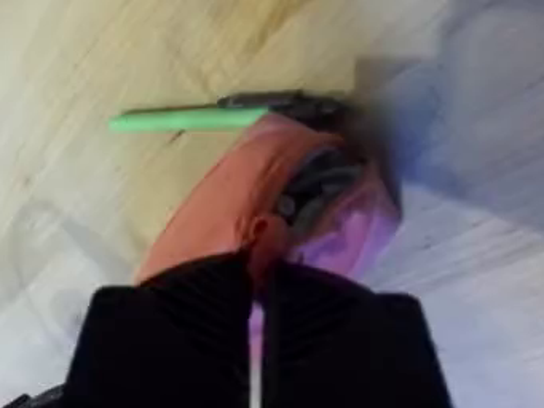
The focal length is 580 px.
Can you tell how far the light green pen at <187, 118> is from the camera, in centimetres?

29.5 cm, roughly.

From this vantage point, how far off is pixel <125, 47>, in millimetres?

306 mm.

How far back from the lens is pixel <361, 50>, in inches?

Roughly 9.4 in.

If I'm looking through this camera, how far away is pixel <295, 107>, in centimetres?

Depth: 25.7 cm.

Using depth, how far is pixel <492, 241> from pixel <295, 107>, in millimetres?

Around 100 mm, point to point.

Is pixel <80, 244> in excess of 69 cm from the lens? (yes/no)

no

